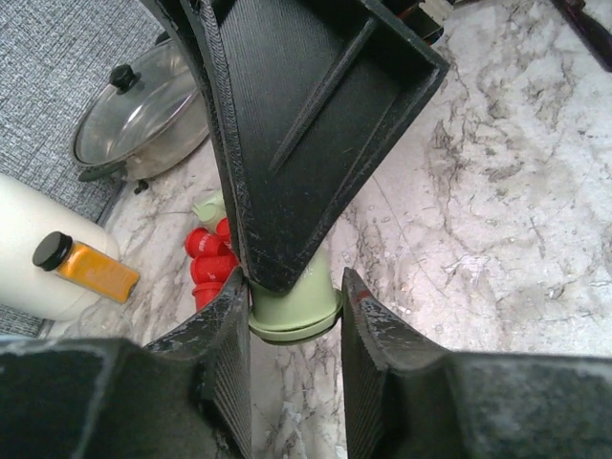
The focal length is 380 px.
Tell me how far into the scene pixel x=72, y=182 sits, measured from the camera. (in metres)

0.605 m

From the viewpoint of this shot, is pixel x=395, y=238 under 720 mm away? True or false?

true

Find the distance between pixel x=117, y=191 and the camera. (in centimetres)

61.0 cm

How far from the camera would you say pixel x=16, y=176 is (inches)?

21.3 in

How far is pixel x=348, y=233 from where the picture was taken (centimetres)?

36.3 cm

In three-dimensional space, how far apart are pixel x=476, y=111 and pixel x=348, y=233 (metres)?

0.177 m

